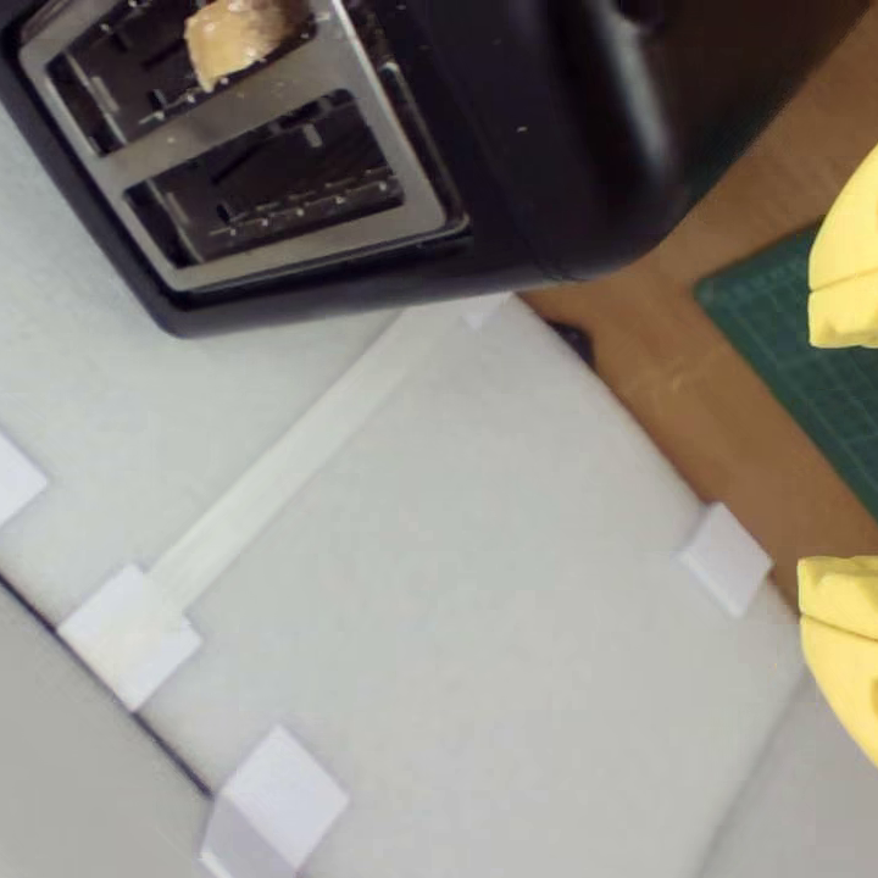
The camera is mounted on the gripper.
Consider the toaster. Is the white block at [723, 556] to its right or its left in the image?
right
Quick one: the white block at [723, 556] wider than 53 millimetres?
Yes.
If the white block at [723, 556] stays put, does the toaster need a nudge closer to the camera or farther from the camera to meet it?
farther
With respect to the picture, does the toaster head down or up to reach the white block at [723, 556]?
down
